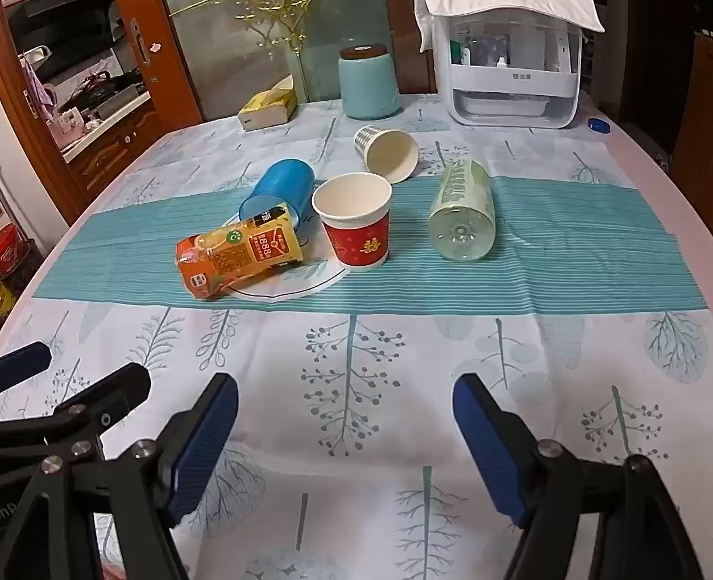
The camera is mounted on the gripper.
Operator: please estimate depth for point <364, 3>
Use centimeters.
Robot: Approximately 56.3 cm.
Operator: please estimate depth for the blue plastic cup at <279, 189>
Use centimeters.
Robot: Approximately 35.2 cm.
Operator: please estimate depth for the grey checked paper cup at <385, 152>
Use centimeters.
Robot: Approximately 41.1 cm.
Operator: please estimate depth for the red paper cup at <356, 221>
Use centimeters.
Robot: Approximately 27.8 cm.
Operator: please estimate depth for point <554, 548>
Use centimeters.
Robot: Approximately 4.5 cm.
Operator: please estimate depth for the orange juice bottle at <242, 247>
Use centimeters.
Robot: Approximately 30.9 cm.
